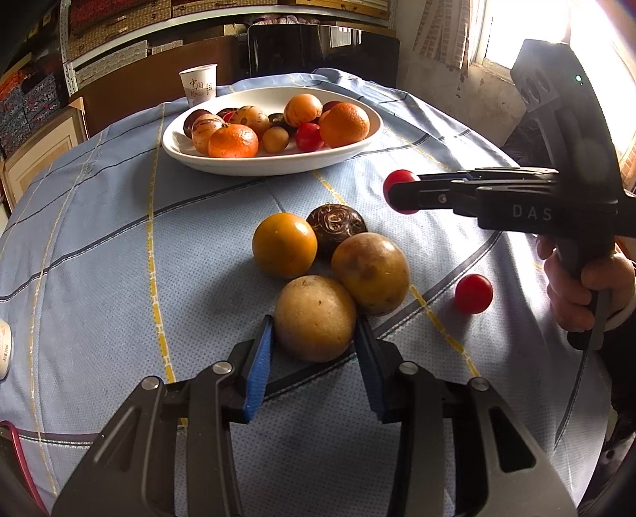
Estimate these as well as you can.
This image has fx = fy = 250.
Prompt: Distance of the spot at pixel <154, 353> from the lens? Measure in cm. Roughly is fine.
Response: That's 11 centimeters.

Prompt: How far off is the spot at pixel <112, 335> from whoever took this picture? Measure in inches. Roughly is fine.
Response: Depth: 4 inches.

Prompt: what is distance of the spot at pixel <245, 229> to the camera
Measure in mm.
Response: Close to 172 millimeters.

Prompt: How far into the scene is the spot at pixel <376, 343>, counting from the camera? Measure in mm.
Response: 94 millimeters from the camera.

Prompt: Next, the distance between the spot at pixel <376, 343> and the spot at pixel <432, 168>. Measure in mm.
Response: That's roughly 241 millimeters.

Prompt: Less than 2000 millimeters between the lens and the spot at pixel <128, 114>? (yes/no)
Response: Yes.

